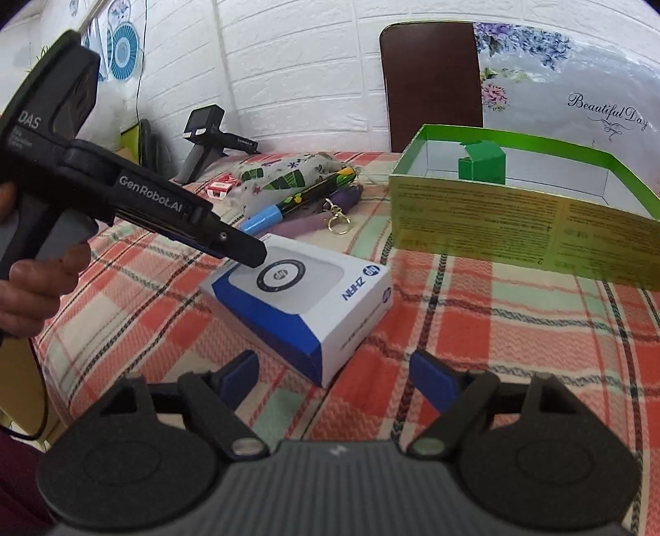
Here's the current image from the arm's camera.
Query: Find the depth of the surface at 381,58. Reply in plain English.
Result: The surface at 381,58 sits 16.7 inches from the camera.
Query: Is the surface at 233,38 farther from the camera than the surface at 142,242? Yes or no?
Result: yes
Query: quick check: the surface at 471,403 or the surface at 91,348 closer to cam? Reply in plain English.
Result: From the camera's viewpoint, the closer of the surface at 471,403 and the surface at 91,348 is the surface at 471,403.
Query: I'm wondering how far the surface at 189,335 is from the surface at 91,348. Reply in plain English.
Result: The vector from the surface at 91,348 to the surface at 189,335 has a length of 4.4 inches.
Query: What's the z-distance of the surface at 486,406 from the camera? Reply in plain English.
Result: From where the picture was taken, the surface at 486,406 is about 2.9 inches away.
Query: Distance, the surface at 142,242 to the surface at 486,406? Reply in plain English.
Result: The real-world distance between the surface at 142,242 and the surface at 486,406 is approximately 16.9 inches.
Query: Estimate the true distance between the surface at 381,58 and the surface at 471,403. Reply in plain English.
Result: The distance separating the surface at 381,58 and the surface at 471,403 is roughly 21.7 inches.
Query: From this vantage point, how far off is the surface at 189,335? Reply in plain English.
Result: From where the picture was taken, the surface at 189,335 is about 8.2 inches away.
